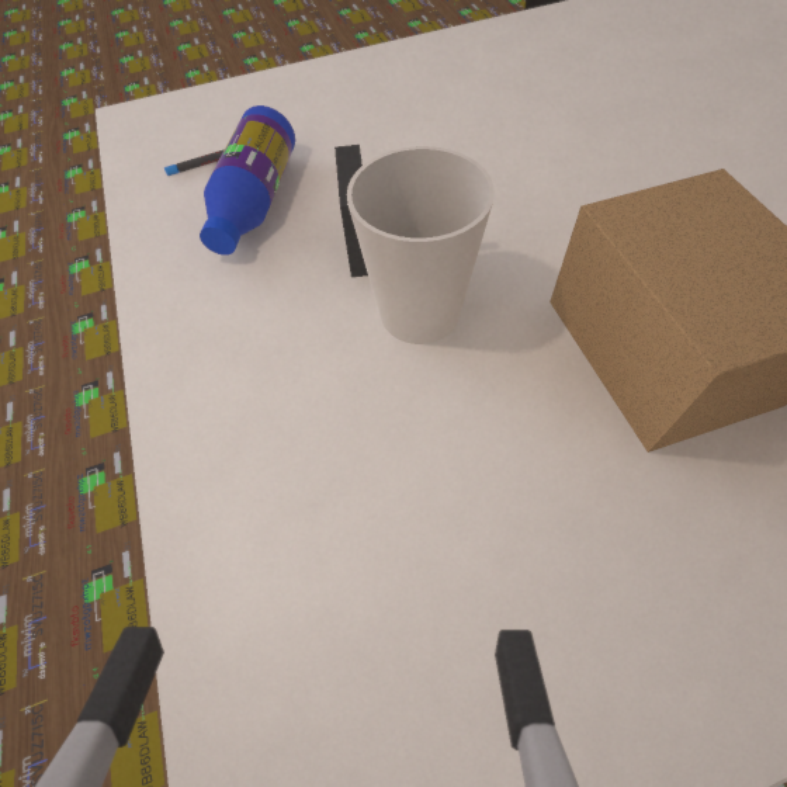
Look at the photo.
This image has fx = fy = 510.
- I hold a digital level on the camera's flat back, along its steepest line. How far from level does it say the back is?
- About 32 degrees
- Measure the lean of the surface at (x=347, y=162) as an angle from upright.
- About 90 degrees
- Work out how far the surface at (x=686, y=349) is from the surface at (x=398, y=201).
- About 211 mm
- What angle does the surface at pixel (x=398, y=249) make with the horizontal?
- About 83 degrees
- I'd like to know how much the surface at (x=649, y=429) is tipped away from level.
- About 90 degrees
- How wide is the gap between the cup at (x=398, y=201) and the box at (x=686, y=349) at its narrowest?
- About 62 mm
